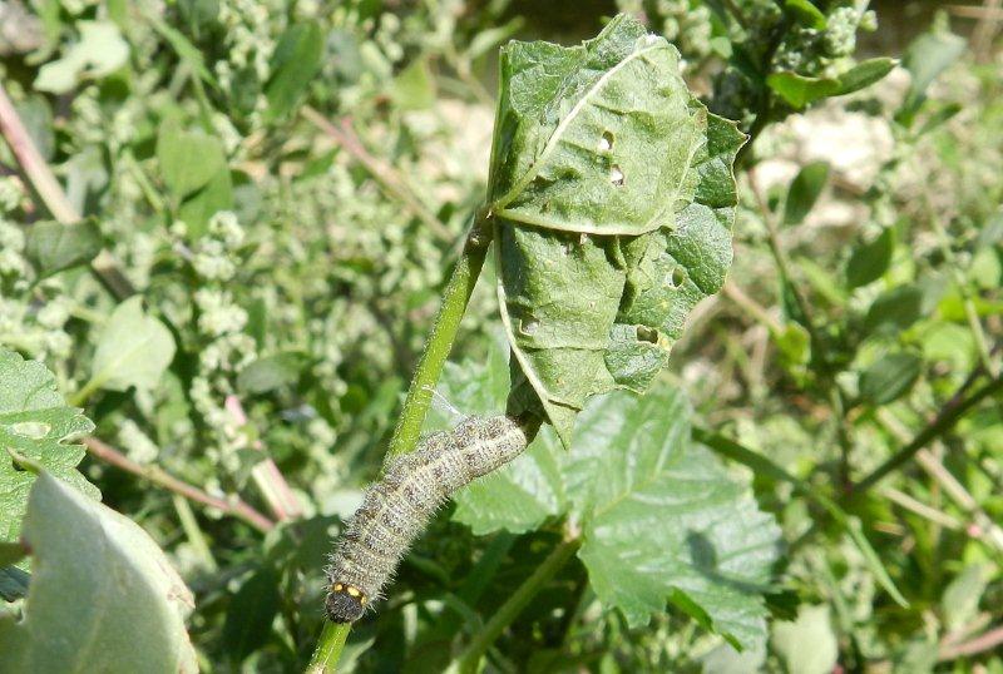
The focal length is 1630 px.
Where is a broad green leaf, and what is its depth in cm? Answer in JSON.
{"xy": [602, 216], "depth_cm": 12.6}
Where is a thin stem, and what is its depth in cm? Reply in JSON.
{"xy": [420, 392], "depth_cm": 12.9}
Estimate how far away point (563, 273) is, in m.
0.128
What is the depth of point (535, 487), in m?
0.182
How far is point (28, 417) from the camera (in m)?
0.147
